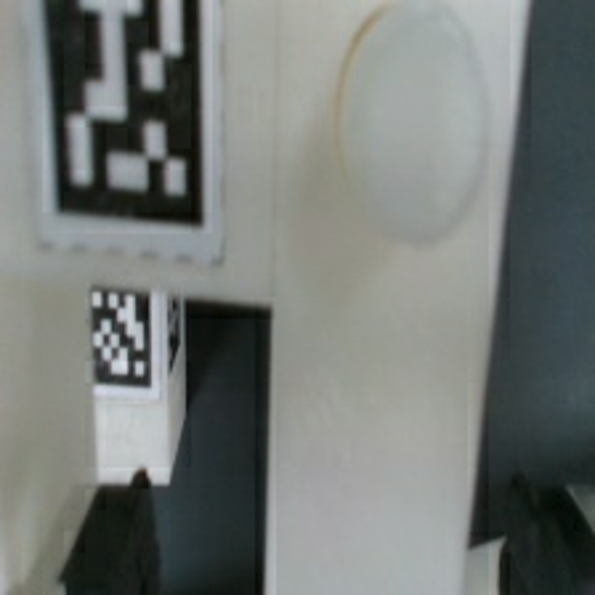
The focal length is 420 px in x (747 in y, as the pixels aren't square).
the depth at pixel (575, 304)? (Unit: cm)
Depth: 15.9 centimeters.
Could you estimate how far pixel (569, 253) is from the camera? (Unit: cm)
About 15.6 centimeters from the camera.
Estimate, in the real 3D scene, the distance from pixel (575, 304) to pixel (508, 320). (Unit: cm)
Estimated: 2.5 centimeters.
Camera-to-pixel (577, 277) range? (Unit: cm)
I'd estimate 15.7 centimeters.
Measure the straight-line distance from pixel (516, 450) to pixel (577, 277). (Unit: cm)
Around 4.4 centimeters, point to point.
What is the depth value of pixel (516, 450)? (Unit: cm)
Somewhere near 16.9 centimeters.
Give the depth of pixel (529, 171) relative to the camera. (Unit: cm)
Depth: 15.1 centimeters.
does pixel (508, 320) sit further than 8 centimeters away from the lens
Return a boolean.
True
